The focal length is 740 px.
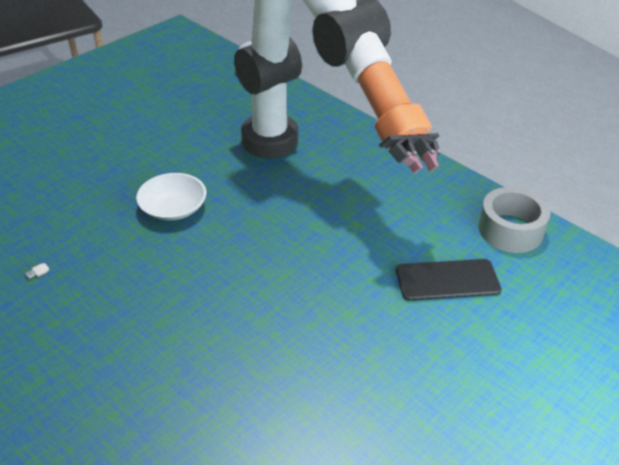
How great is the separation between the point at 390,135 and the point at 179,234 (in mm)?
377

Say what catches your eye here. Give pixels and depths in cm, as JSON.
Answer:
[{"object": "bowl", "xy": [171, 196], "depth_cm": 122.7}]

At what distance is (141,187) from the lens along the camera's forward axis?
1.204 metres

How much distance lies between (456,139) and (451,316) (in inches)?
76.83

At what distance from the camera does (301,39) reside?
11.401 ft

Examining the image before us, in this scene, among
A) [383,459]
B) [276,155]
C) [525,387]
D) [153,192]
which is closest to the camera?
[383,459]

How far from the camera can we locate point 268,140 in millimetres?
1294

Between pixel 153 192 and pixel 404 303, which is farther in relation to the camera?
pixel 153 192

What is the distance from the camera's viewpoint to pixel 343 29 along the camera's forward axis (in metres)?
1.031

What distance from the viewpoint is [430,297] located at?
1.066 meters

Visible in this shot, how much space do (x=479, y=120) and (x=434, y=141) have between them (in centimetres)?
203.7

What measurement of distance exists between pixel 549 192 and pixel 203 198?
1.810 metres

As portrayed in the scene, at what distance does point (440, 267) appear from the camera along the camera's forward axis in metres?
1.107

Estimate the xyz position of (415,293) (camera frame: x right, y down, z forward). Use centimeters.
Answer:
(15.4, 8.8, 106.9)

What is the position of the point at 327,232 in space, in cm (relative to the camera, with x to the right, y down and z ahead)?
(2.9, 0.1, 117.3)

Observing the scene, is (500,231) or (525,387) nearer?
(525,387)

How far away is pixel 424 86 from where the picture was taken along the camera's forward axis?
125.24 inches

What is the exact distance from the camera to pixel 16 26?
2562mm
